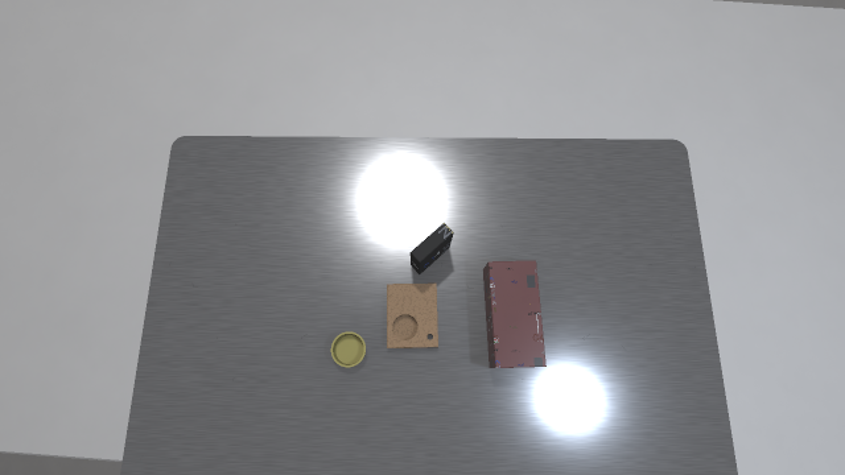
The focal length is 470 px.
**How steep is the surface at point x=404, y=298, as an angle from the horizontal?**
About 0 degrees

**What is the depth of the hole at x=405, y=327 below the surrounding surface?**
About 0.9cm

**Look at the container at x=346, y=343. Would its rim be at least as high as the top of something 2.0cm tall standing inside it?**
No

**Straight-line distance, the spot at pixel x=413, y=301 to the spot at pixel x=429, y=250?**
About 7.5cm

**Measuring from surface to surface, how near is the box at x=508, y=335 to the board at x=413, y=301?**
About 5.5cm

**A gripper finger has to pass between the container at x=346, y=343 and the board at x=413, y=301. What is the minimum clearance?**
About 2.3cm

